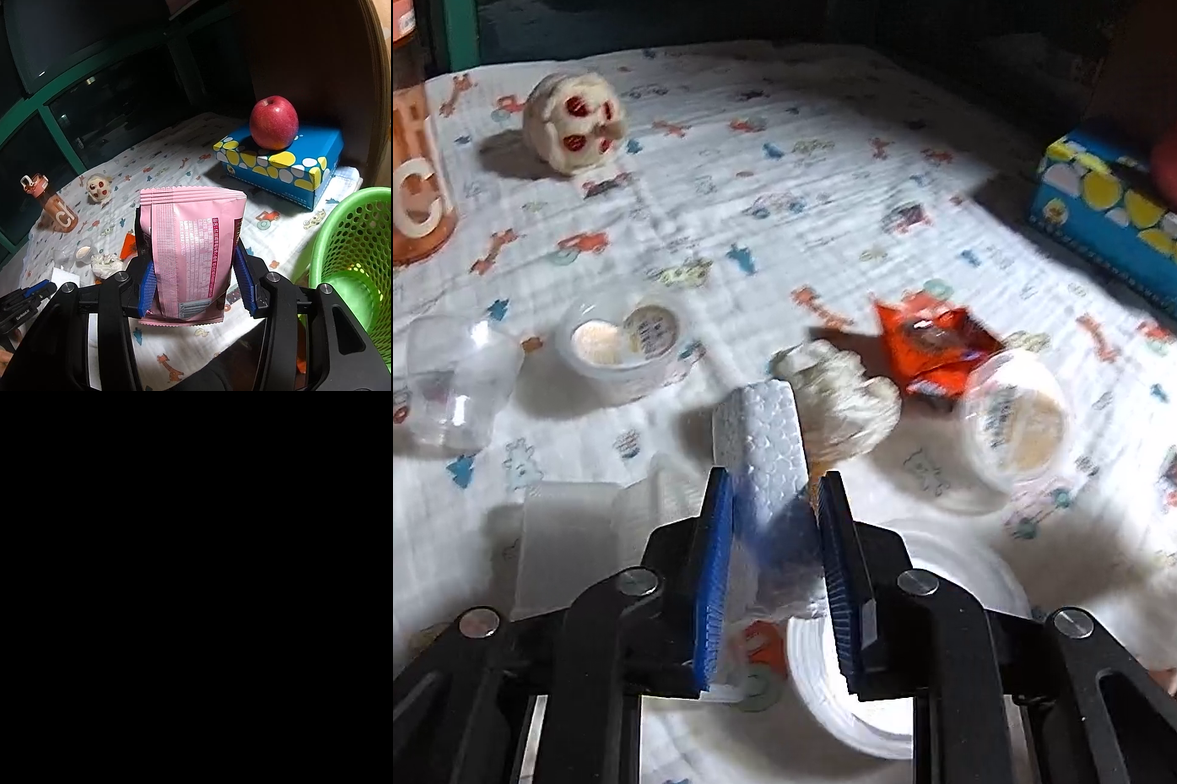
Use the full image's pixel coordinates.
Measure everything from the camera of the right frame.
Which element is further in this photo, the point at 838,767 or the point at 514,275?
the point at 514,275

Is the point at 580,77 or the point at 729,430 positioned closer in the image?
the point at 729,430

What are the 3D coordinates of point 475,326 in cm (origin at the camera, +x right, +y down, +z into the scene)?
(-14.3, -2.8, 20.9)

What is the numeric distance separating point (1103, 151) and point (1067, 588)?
395mm

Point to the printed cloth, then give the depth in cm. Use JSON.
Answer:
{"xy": [688, 205], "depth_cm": 37.3}

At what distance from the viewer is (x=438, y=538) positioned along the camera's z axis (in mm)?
195

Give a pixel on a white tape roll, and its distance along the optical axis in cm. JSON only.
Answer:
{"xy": [887, 722], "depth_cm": 16.5}

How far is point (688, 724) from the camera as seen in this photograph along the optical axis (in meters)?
0.169

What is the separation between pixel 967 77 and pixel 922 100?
0.449 ft

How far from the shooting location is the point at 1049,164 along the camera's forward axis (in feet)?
1.228

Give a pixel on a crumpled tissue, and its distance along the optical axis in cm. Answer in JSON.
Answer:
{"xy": [844, 398], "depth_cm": 21.1}

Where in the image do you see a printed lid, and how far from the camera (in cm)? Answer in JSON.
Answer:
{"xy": [1017, 424], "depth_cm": 24.2}

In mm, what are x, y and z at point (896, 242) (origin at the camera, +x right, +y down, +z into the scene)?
(86, -112, 376)

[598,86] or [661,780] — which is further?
[598,86]

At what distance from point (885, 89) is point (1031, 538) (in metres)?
0.611

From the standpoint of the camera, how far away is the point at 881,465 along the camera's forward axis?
25.5 cm

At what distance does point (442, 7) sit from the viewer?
0.323 metres

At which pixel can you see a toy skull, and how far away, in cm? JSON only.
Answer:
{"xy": [577, 120], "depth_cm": 34.0}

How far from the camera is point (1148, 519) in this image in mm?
243

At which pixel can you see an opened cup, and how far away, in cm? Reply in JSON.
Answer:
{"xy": [620, 347], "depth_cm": 25.7}

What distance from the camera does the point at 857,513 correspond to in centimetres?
23.8

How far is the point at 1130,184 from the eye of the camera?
0.342 m

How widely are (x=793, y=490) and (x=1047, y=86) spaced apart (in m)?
0.733
